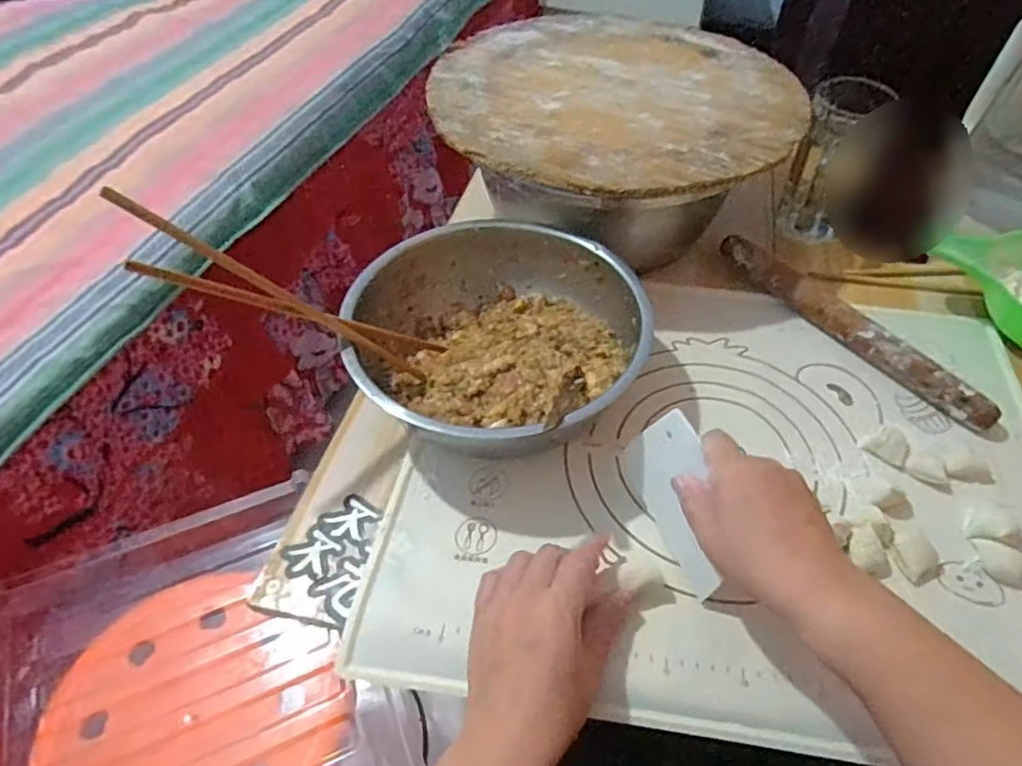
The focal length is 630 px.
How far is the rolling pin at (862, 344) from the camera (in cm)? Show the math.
Endpoints: (721, 240), (996, 425)
Real span ≈ 30.2 cm
Span in the image = √((996 - 721)² + (425 - 240)²) = 331 px
Distance from the camera = focal length · real span / span in the image = 630 · 30.2 / 331 = 57.5 cm
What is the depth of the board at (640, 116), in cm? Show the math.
Endpoints: (425, 85), (808, 128)
Real span ≈ 37.5 cm
Span in the image = √((808 - 425)² + (128 - 85)²) = 385 px
Distance from the camera = focal length · real span / span in the image = 630 · 37.5 / 385 = 61.4 cm
